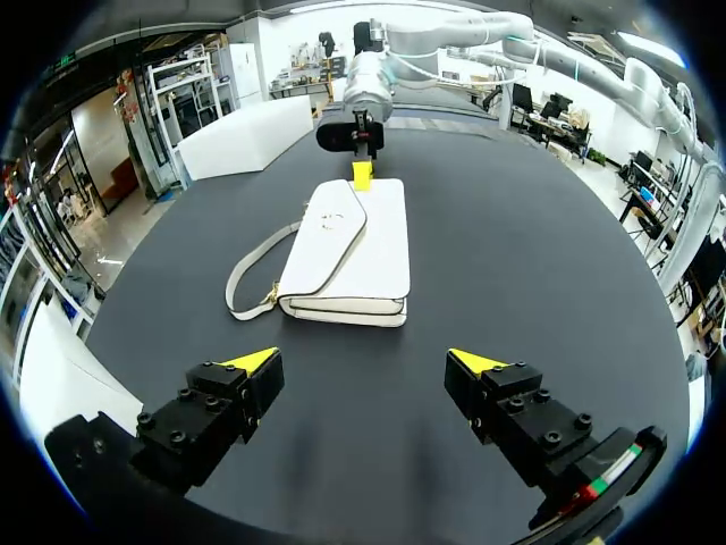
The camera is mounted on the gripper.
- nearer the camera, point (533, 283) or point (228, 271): point (533, 283)
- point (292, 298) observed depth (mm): 231
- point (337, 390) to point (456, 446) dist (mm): 130
